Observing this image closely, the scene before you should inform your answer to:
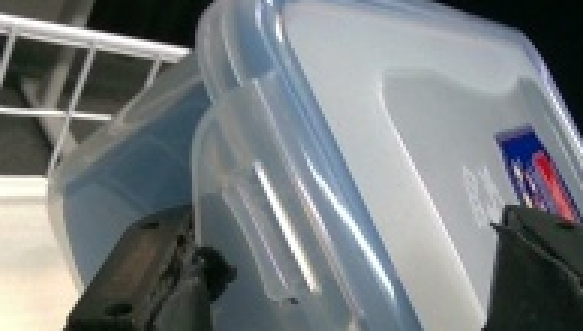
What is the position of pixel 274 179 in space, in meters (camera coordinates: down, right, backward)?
(0.003, -0.003, -0.116)

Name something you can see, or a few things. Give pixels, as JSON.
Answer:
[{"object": "container", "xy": [374, 224]}]

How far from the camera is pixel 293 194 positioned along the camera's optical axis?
114 mm

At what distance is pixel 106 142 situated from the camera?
0.563ft

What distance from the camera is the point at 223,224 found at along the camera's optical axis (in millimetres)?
128

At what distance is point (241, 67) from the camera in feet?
0.411

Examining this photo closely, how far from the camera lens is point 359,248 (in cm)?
11.1

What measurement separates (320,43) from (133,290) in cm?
10.7

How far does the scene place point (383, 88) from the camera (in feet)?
0.637

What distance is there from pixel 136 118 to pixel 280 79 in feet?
0.193

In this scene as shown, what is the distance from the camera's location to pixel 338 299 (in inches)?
4.28

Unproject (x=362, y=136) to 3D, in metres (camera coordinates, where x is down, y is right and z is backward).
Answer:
(-0.007, 0.019, -0.175)

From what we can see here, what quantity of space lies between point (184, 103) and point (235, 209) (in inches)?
1.75

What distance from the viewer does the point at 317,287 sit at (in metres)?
0.110
